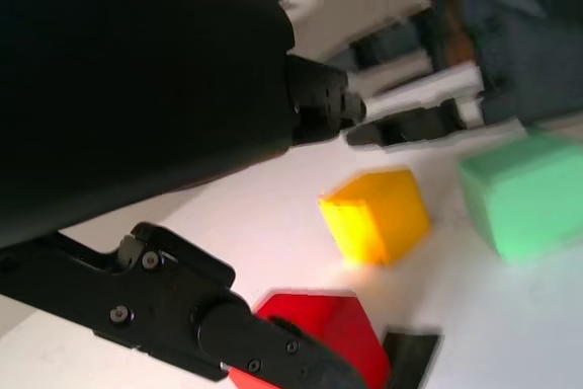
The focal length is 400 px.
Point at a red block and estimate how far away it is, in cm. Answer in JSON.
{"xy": [336, 319], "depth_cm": 13.3}
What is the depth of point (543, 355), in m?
0.144
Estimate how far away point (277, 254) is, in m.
0.314
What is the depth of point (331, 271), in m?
0.256
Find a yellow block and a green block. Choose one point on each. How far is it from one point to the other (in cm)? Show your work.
Yellow block: at (377, 218), depth ≈ 21.6 cm
Green block: at (523, 186), depth ≈ 17.5 cm
Difference in the image plane ≈ 5.5 cm
Depth difference = 21.6 − 17.5 = 4.1 cm
Straight-line distance = √(difference in the image plane² + depth difference²) = √(5.5² + 4.1²) = 6.9 cm
